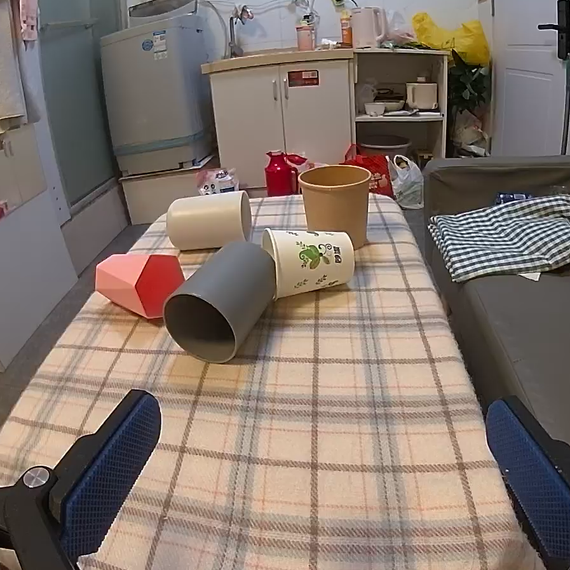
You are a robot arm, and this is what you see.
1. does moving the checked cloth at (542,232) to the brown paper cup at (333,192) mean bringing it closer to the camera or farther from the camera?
Closer
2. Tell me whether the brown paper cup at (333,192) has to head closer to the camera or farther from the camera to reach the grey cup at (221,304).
Closer
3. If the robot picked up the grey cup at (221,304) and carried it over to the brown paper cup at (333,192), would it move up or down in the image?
Up
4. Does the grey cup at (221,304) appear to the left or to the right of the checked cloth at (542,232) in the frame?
Left
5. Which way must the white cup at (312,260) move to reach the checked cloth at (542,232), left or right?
Right
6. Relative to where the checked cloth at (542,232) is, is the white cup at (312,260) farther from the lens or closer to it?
Closer
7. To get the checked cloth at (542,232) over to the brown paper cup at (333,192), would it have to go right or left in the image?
Left
